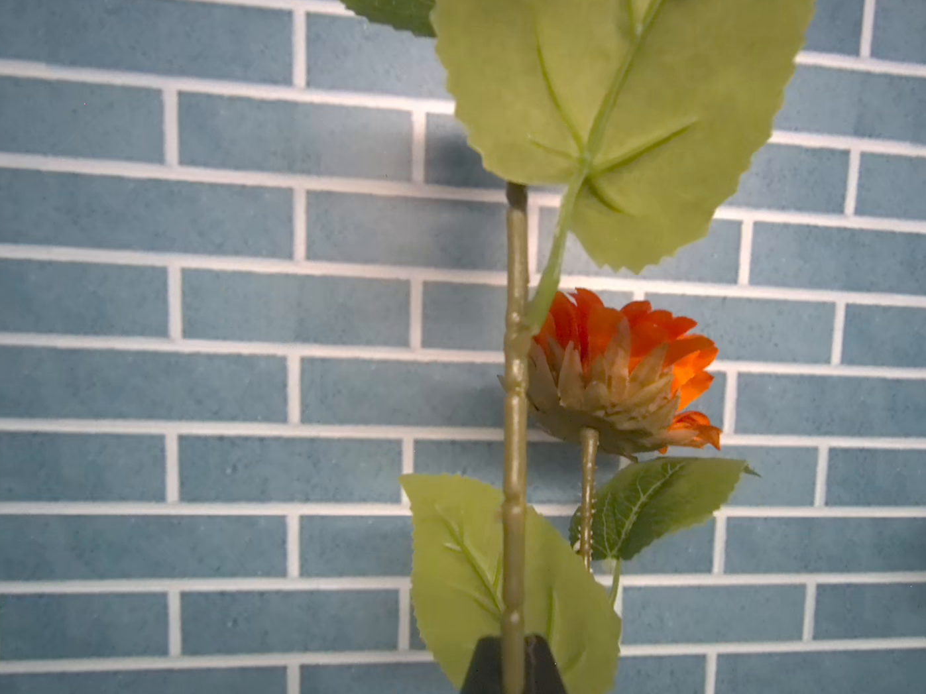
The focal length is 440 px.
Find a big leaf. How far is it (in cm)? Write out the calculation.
Location: (619, 68)
Edge pixels: (458, 116), (773, 116)
Size in the image = 773 - 458 = 315 px
Real size ≈ 5.4 cm
Distance = focal length · real size / size in the image = 440 · 5.4 / 315 = 7.5 cm
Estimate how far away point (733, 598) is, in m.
0.273
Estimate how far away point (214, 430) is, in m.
0.236
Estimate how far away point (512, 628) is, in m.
0.076
